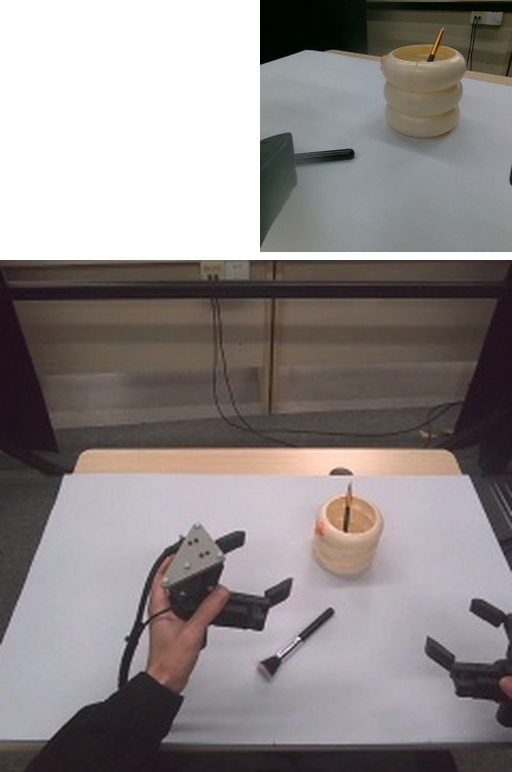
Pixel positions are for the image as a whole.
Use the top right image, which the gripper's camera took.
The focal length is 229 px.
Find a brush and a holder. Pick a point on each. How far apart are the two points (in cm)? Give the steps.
Brush: at (318, 155), depth: about 26.6 cm
Holder: at (423, 89), depth: about 25.5 cm
Gap in the image plane: about 14.2 cm
Depth gap = 26.6 - 25.5 = 1.1 cm
Distance = sqrt(gap in the image plane^2 + depth gap^2) = sqrt(14.2^2 + 1.1^2) = 14.2 cm
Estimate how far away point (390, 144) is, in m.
0.292
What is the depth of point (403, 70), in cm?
25.5
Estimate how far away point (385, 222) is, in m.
0.197
